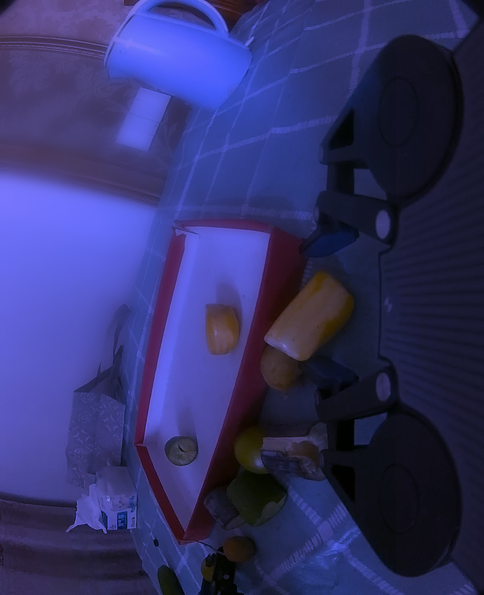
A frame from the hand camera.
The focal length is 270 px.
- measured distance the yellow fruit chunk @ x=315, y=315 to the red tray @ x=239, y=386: 7.6 cm
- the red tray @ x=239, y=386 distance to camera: 18.1 cm
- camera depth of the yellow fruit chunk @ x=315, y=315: 13.6 cm
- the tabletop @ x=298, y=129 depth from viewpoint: 21.2 cm
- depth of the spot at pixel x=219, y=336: 22.7 cm
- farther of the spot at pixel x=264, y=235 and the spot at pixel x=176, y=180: The spot at pixel x=176, y=180
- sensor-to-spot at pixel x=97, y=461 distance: 50.2 cm
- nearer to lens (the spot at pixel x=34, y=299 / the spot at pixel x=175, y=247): The spot at pixel x=175, y=247
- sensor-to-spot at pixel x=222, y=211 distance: 30.6 cm
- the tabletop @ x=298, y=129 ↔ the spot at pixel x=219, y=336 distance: 20.0 cm
